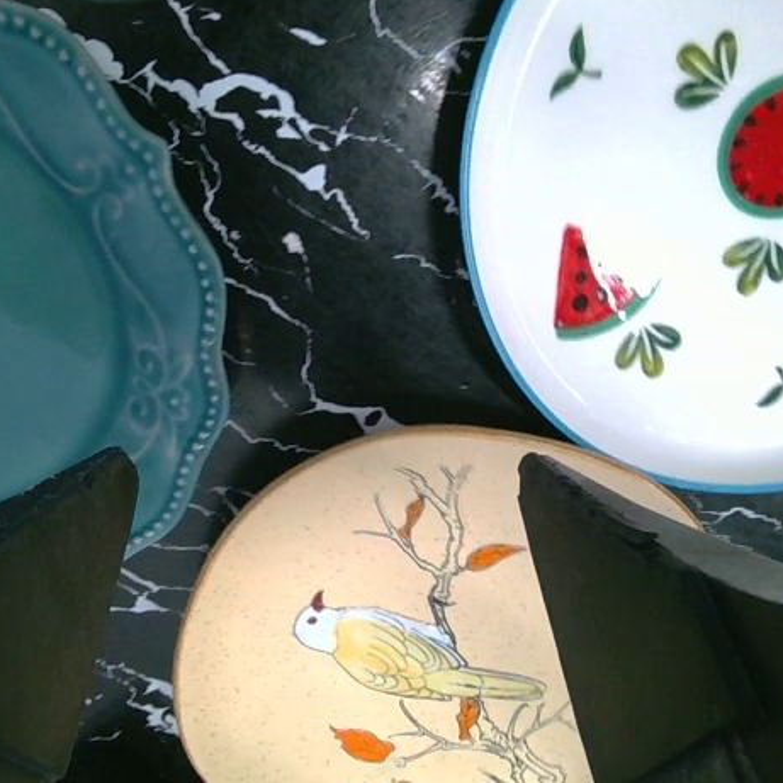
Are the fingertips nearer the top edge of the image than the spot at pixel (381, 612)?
Yes.
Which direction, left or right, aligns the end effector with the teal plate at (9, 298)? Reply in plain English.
The answer is left.
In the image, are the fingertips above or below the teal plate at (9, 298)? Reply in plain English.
The fingertips appear below the teal plate at (9, 298) in the image.
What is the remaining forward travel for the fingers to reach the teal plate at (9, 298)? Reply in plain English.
Around 7.1 cm forward.
